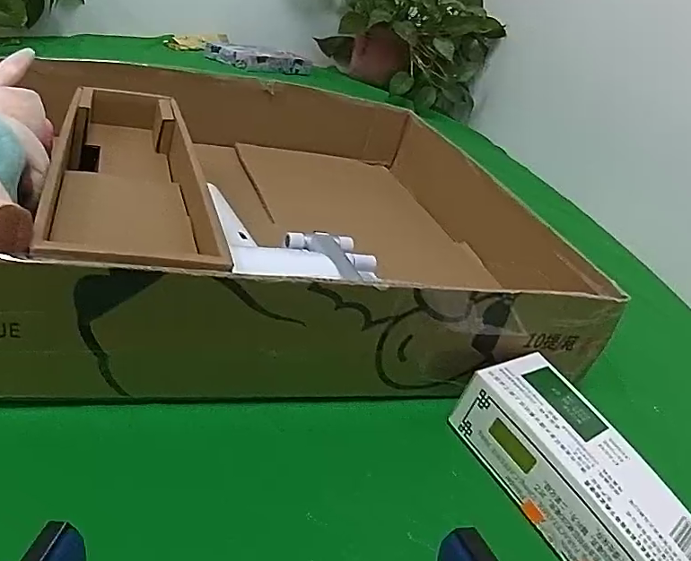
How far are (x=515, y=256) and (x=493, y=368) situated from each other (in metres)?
0.173

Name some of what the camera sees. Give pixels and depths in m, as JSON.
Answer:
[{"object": "tray", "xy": [167, 334], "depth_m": 0.211}]

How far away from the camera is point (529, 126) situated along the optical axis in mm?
1025

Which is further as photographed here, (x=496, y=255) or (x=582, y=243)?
(x=582, y=243)

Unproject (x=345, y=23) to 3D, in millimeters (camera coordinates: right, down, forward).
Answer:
(18, -596, 1175)

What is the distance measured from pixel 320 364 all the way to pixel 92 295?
0.359 feet

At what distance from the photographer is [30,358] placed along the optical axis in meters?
0.192

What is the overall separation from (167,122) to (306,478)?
0.271 meters

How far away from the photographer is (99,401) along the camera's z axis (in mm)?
219

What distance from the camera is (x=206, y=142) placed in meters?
0.526

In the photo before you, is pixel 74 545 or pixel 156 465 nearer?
pixel 74 545

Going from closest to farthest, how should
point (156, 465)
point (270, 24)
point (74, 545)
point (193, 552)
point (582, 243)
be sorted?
point (74, 545) < point (193, 552) < point (156, 465) < point (582, 243) < point (270, 24)

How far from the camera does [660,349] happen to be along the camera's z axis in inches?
19.58

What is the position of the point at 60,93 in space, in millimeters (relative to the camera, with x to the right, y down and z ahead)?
(-254, -186, 445)

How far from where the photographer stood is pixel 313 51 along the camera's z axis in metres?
1.327

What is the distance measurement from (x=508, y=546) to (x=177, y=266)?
0.189m

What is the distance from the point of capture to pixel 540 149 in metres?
0.999

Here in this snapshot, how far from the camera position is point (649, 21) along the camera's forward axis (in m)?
0.741
